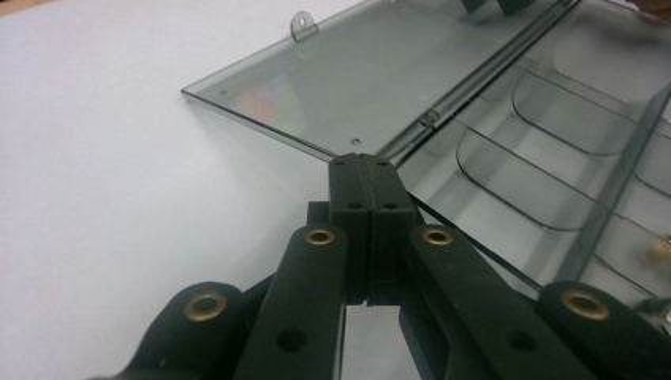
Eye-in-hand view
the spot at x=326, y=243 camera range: 7.2 cm.
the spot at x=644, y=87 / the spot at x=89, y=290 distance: 30.9 cm.
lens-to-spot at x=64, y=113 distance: 17.0 cm.
